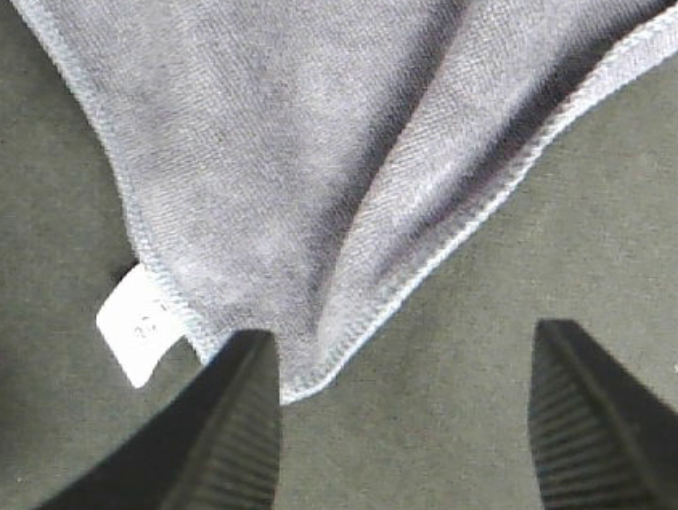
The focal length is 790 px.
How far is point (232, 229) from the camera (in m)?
0.218
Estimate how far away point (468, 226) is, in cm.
21.7
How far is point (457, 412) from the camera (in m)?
0.248
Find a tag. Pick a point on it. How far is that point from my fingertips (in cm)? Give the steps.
Where the fingertips would meet: pixel (397, 383), depth ~ 12.1 cm
Tag: pixel (137, 327), depth ~ 21.9 cm
Forward = object depth - fingertip depth = 21.9 - 12.1 = 9.8 cm
Right of the fingertips ~ -7.2 cm
Down from the fingertips ~ 1.0 cm
Total distance = sqrt(forward**2 + right**2 + down**2) = sqrt(9.8**2 + (-7.2)**2 + 1.0**2) = 12.2 cm
